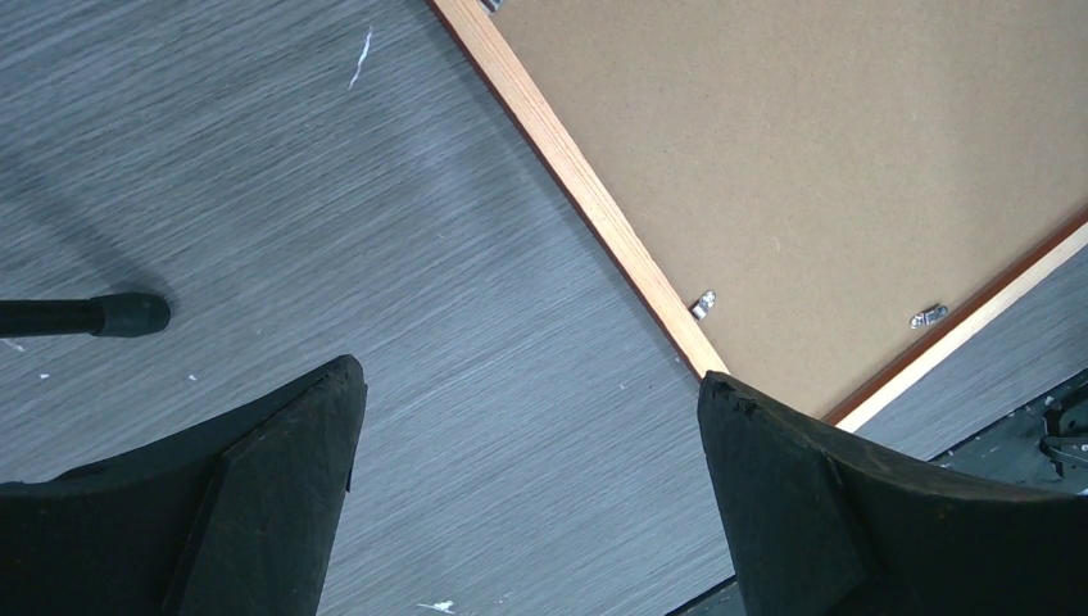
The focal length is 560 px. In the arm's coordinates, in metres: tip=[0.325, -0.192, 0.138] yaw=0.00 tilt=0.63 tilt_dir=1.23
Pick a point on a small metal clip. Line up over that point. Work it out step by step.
Small metal clip: at (705, 304)
Going straight down, the gripper lands at: (473, 276)
Offset right in the picture ≈ 0.121 m
Offset up in the picture ≈ -0.020 m
Picture right, in the arm's axes = (cos(yaw), sin(yaw)) = (cos(0.00), sin(0.00)) = (1.000, 0.000)
Picture up, in the arm's axes = (-sin(yaw), cos(yaw)) = (0.000, 1.000)
Move = offset right × picture right + offset up × picture up = 0.121 × (1.000, 0.000) + (-0.020) × (0.000, 1.000) = (0.121, -0.020) m
Goal = tip + move = (0.325, -0.192) + (0.121, -0.020) = (0.446, -0.212) m
Length of the move = √(0.121² + (-0.020)²) = 0.123 m
Lined up already (within 0.02 m)? 0.123 ≥ 0.02, so no
